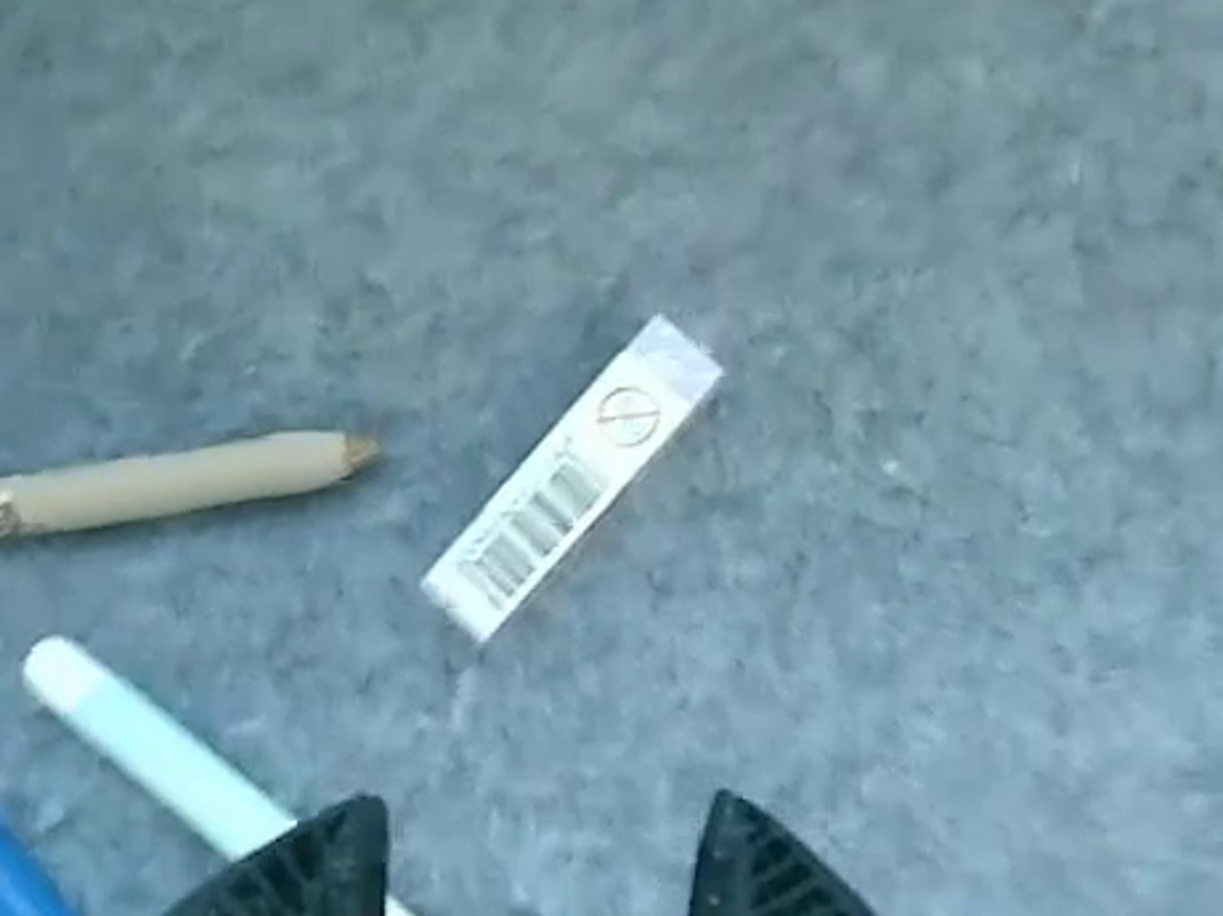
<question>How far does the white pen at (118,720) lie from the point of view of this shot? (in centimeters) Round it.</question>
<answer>22 centimeters</answer>
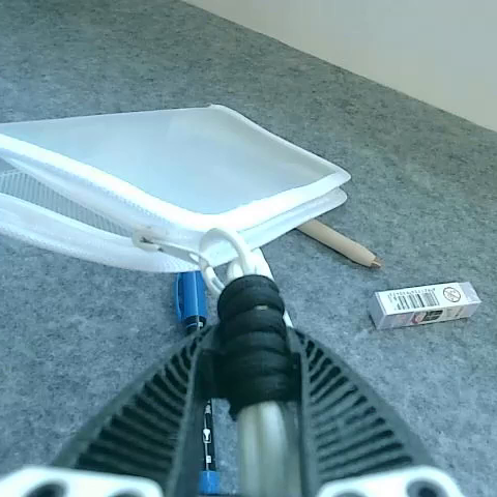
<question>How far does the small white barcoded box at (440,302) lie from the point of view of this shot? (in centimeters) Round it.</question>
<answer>26 centimeters</answer>
